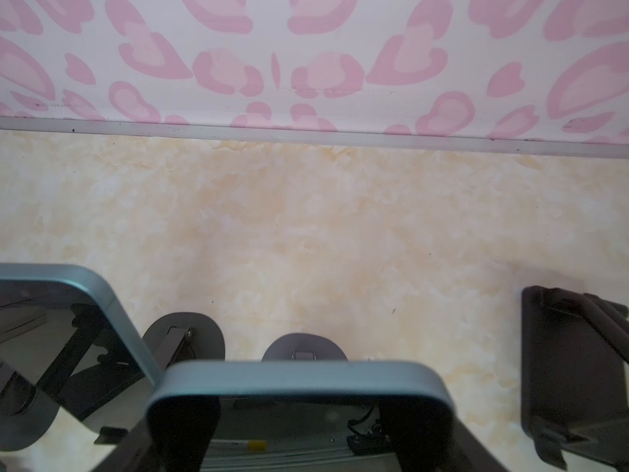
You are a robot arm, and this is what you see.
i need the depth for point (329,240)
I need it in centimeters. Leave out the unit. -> 27.1
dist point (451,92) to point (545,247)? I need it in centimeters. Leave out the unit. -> 17.1
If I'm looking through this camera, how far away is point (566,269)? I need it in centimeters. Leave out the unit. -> 26.4
